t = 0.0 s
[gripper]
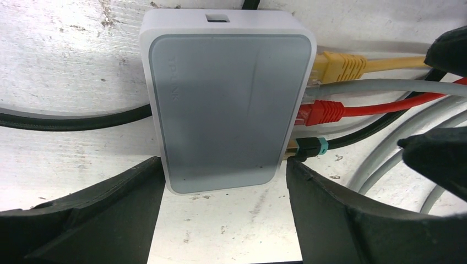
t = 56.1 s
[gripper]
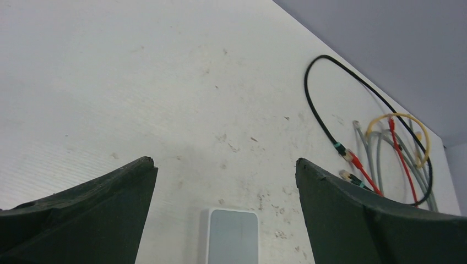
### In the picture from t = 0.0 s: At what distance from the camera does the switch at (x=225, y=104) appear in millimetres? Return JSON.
{"estimate_mm": 106}

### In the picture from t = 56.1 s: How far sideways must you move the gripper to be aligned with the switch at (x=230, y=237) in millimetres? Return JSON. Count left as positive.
{"left_mm": -4}

